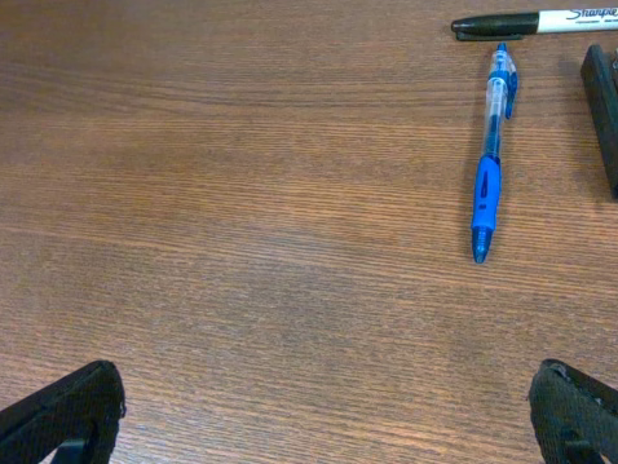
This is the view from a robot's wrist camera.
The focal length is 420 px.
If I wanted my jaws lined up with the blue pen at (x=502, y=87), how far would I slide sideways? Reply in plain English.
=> Probably 95mm to the right.
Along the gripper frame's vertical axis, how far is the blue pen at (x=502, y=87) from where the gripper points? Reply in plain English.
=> Move the gripper 43mm up.
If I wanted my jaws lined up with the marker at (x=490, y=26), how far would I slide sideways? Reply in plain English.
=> 98mm to the right, more or less.
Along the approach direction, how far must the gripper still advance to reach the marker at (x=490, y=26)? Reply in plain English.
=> 217mm along the approach axis.
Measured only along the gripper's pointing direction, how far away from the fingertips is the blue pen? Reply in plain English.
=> Looks like 174mm.
